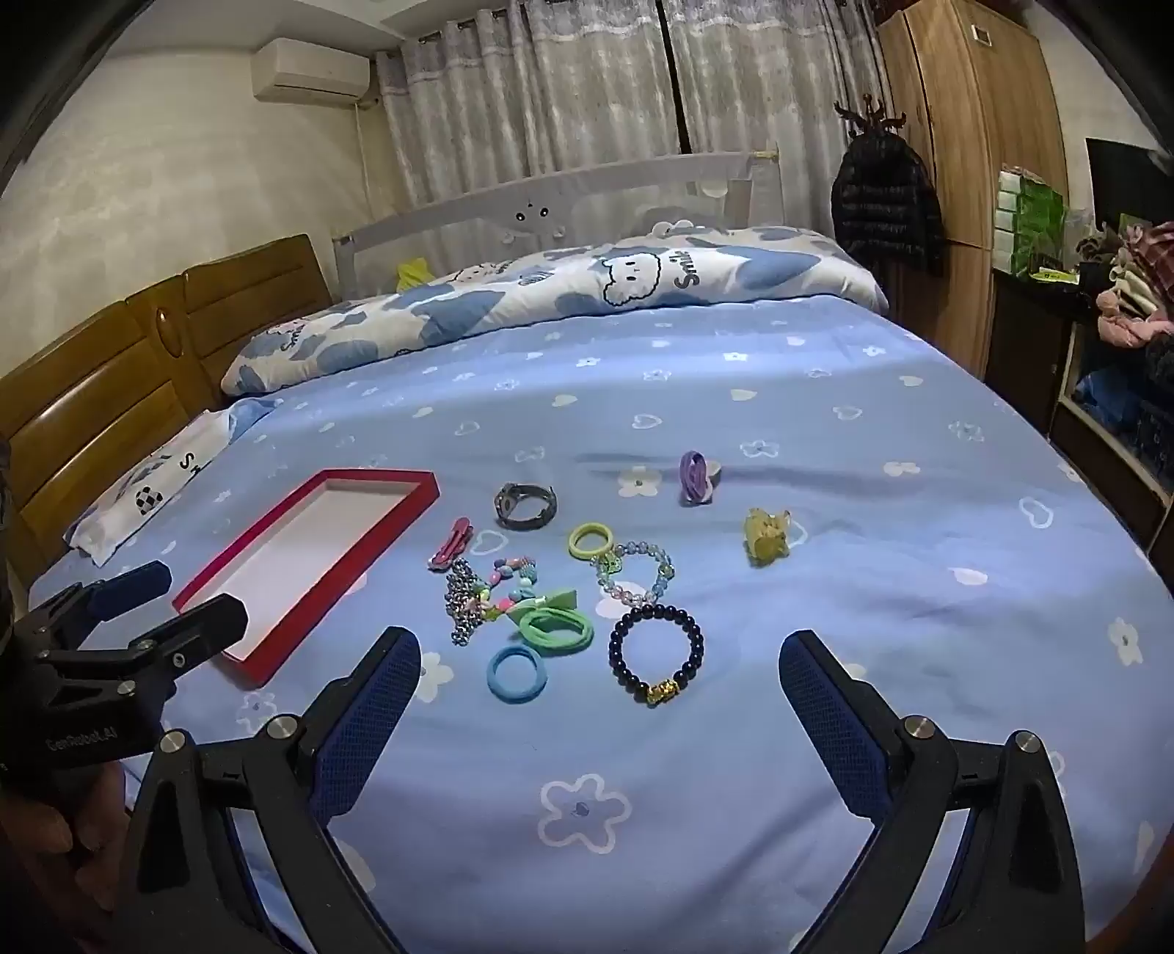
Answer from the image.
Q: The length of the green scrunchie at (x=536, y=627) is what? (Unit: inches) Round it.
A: Around 2 in.
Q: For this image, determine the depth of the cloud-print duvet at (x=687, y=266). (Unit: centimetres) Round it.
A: Around 101 cm.
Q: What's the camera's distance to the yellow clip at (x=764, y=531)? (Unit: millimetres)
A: Around 304 mm.
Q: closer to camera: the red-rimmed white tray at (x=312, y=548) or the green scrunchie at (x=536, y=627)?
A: The green scrunchie.
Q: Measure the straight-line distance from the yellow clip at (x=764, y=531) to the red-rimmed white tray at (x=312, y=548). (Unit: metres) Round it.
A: Around 0.45 m.
